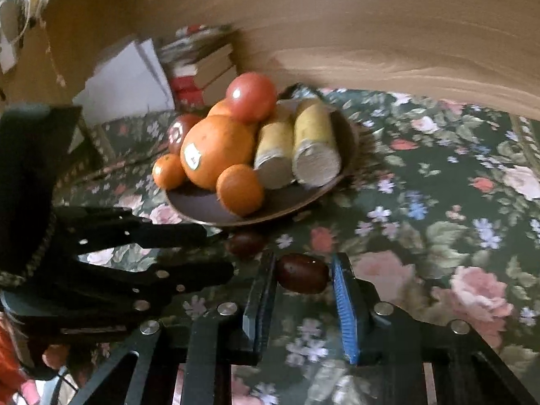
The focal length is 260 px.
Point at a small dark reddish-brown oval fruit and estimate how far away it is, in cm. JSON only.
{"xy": [299, 272], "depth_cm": 11.4}
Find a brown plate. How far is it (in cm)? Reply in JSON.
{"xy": [200, 205], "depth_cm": 20.6}
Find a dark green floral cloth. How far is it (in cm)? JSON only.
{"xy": [457, 213], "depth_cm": 17.2}
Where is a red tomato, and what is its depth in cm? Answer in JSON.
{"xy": [250, 93], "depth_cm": 20.0}
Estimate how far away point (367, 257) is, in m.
0.163
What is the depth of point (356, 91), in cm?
33.0
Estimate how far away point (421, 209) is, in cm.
18.1
